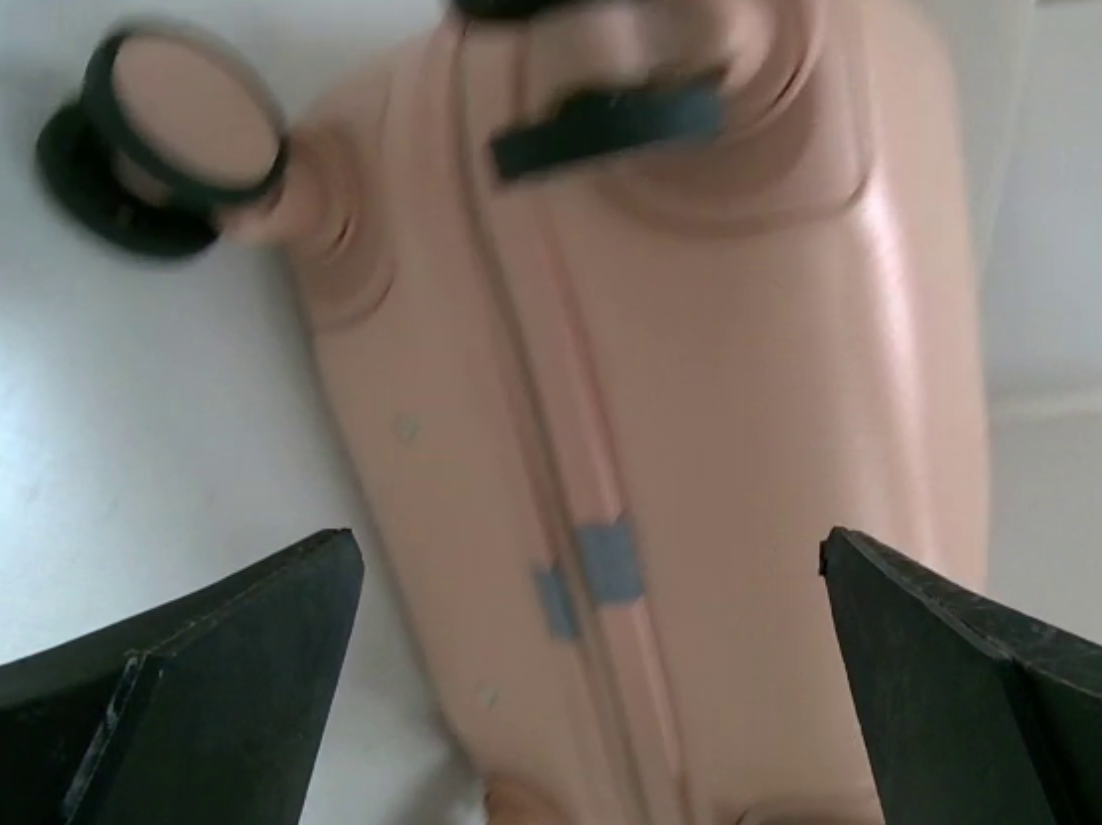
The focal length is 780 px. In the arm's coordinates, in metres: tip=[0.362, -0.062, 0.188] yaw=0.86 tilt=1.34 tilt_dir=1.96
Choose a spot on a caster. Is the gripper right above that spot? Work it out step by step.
Caster: at (172, 140)
Going straight down, the gripper lands at: (64, 559)
Gap right in the image: about -0.007 m (measured parallel to the ground, though from here the point appears right of the landing spot)
Gap up in the image: about 0.120 m
Image right, in the arm's axes = (cos(yaw), sin(yaw)) = (cos(0.86), sin(0.86)) = (0.652, 0.758)
Image up, in the arm's axes = (-sin(yaw), cos(yaw)) = (-0.758, 0.652)
Move = gap right * image right + gap up * image up = -0.007 * (0.652, 0.758) + 0.120 * (-0.758, 0.652) = (-0.096, 0.073) m
Goal = tip + move = (0.362, -0.062) + (-0.096, 0.073) = (0.266, 0.011) m
Length of the move = sqrt((-0.096)^2 + 0.073^2) = 0.121 m
Lined up (within 0.02 m)? 0.121 >= 0.02, so no
